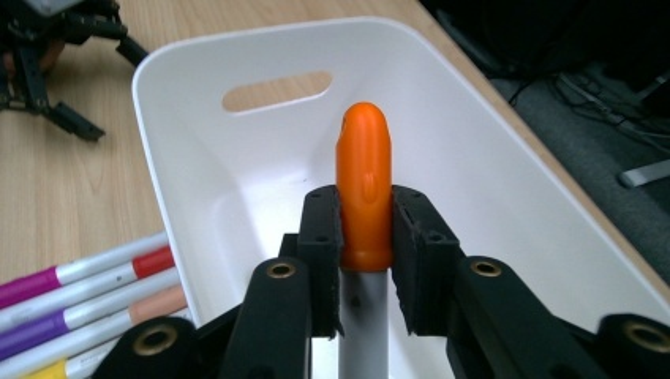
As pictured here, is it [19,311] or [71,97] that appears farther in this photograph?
[71,97]

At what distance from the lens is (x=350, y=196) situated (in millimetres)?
102

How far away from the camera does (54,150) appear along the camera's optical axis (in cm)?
29.9

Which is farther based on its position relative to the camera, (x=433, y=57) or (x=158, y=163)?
(x=433, y=57)

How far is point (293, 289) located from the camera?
6.4cm

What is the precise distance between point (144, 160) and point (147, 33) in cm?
18.4

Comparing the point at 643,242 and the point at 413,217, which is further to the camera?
the point at 643,242

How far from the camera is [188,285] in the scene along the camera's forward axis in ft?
0.391

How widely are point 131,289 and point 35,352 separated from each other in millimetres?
59

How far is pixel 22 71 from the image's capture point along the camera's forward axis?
264 millimetres

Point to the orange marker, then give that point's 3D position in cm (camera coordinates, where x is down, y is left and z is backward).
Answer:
(364, 190), at (0.0, -0.9, -10.0)

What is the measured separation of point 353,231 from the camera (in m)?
0.099

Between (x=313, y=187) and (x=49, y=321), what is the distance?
0.213 m

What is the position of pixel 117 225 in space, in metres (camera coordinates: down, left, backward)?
(0.029, 0.174, -0.275)

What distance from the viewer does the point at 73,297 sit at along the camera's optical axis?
0.229 meters

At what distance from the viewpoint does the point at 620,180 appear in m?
1.398

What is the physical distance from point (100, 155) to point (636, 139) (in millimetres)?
2056

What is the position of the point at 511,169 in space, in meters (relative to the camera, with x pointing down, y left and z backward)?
(-0.012, -0.103, -0.199)
